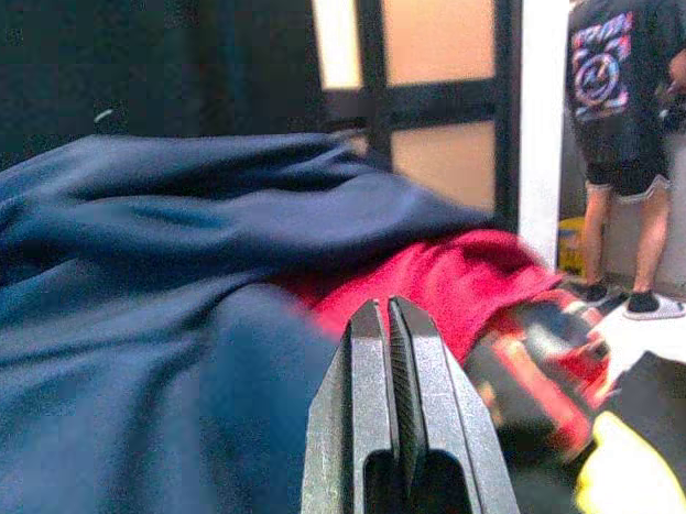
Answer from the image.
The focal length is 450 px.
Operator: Depth reading at the spot at pixel x=478, y=506? In centimetres, please. No need to be exact. Say it as you would aloud.
Robot: six centimetres
Operator: Can you tell if the spot at pixel x=317, y=454 is more than 4 centimetres away from the camera? Reply YES or NO.
Robot: YES
Operator: Nearer to camera: the spot at pixel x=289, y=153, or the spot at pixel x=51, y=428?
Robot: the spot at pixel x=51, y=428
Operator: Farther one, the spot at pixel x=224, y=323 or the spot at pixel x=383, y=118?
Robot: the spot at pixel x=383, y=118
Operator: Measure how far the spot at pixel x=64, y=441 and the spot at pixel x=289, y=153 are from each other. In centimetres, please. No need to be exact. Say it as you would aloud.
Robot: fourteen centimetres
Operator: What depth would a depth sensor at the camera report for the spot at pixel x=64, y=441? In centimetres, please. No need to be exact. Say it as you would aloud.
Robot: eleven centimetres
Operator: The spot at pixel x=224, y=323 from the spot at pixel x=383, y=118, distance? In centimetres, please. No need to be exact. Say it as you would aloud.
Robot: eighty-one centimetres
